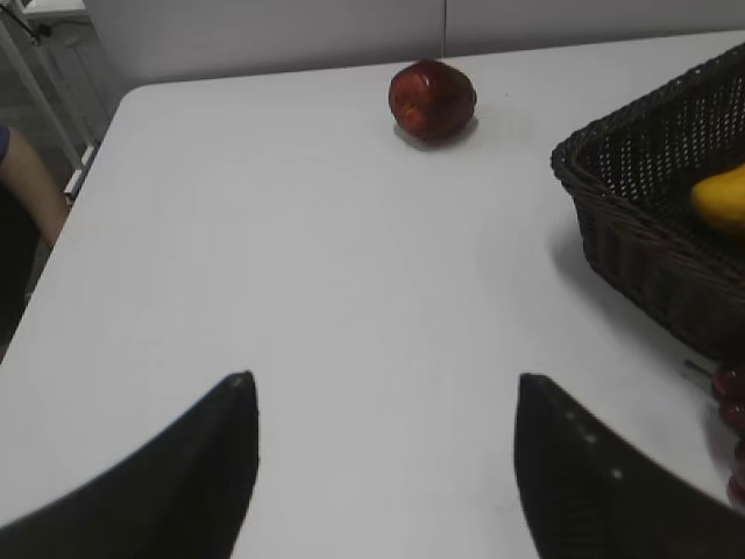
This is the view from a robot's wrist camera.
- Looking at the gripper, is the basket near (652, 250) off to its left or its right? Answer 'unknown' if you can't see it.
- Right
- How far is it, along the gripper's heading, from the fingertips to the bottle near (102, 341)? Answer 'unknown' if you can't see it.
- unknown
